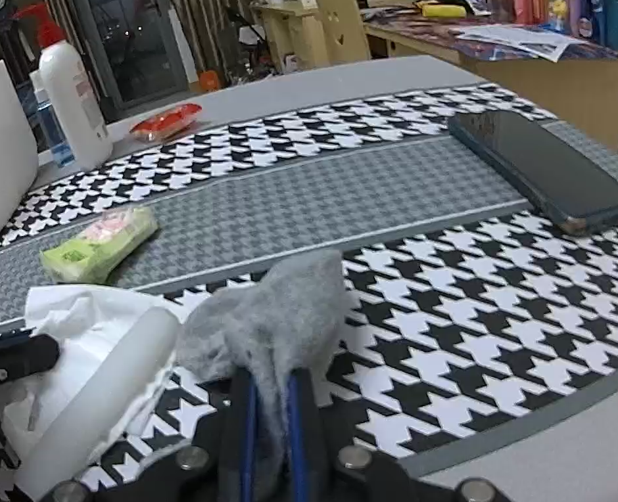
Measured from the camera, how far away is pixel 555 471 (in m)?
0.108

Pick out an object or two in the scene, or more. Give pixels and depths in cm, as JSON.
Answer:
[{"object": "grey sock", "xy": [284, 303], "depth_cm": 14.0}, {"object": "dark phone", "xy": [540, 171], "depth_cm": 23.2}]

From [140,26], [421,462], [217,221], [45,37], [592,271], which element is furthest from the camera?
[140,26]

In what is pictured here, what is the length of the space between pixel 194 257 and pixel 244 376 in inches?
5.38

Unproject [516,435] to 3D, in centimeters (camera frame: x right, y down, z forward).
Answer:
(7.8, 6.6, 12.2)

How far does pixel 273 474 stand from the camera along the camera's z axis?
9.9cm

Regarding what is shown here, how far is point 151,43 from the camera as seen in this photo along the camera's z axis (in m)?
3.348

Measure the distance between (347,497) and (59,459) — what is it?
0.438ft

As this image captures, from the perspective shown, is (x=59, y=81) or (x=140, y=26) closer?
(x=59, y=81)

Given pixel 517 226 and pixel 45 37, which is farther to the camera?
pixel 45 37

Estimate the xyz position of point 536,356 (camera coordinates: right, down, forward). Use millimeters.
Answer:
(97, 42, 147)

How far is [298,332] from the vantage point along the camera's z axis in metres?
0.129

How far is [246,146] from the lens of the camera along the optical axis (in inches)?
13.79

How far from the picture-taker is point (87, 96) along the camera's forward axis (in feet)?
1.179

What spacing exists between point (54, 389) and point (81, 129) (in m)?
0.305

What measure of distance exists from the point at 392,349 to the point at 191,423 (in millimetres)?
88

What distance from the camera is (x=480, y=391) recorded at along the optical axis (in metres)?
0.140

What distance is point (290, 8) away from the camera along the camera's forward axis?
182.1cm
